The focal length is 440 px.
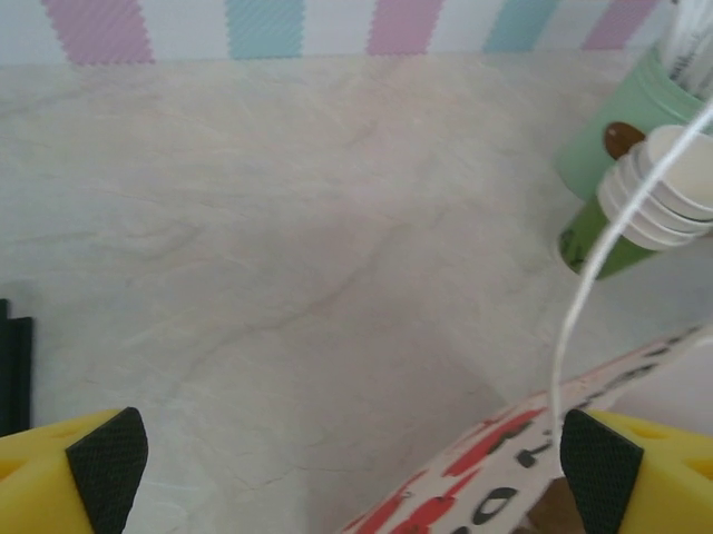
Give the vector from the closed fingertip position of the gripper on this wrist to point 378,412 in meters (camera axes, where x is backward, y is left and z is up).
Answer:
(-0.278, -0.023, -0.087)

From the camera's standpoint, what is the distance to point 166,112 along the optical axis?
47.8cm

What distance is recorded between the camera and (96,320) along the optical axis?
365mm

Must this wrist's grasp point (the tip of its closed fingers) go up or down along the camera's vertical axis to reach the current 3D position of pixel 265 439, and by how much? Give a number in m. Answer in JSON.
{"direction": "down", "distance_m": 0.101}

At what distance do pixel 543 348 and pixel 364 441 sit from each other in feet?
0.652

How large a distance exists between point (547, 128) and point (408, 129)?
0.196 meters

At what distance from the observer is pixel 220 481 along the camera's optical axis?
327 mm

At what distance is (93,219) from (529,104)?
1.802ft

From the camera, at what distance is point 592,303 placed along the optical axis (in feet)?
1.507

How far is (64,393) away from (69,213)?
0.554ft

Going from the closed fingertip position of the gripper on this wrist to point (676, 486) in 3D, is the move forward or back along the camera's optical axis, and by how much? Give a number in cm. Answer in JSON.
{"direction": "back", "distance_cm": 3.0}

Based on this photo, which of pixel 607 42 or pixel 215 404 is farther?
pixel 607 42

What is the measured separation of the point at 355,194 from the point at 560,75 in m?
0.399

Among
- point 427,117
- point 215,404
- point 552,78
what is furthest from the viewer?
point 552,78

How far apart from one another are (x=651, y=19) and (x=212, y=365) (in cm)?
79.1

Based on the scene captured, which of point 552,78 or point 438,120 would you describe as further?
point 552,78

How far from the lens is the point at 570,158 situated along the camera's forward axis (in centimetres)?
52.2

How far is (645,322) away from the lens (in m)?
0.460

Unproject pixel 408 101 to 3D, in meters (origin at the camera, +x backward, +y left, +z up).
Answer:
(-0.552, -0.073, 0.211)

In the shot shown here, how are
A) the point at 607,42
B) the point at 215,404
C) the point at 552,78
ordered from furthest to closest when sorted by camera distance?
the point at 607,42 > the point at 552,78 > the point at 215,404

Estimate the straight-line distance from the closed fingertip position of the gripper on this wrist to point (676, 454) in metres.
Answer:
0.057

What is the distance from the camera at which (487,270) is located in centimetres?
45.6

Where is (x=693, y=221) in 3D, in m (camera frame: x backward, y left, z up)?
(-0.339, -0.269, 0.036)

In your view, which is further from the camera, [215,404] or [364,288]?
[364,288]

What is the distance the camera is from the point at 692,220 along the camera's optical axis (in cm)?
33.9

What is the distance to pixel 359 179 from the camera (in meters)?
0.481

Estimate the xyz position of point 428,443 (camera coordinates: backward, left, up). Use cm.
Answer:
(-36.6, -6.6, -14.7)
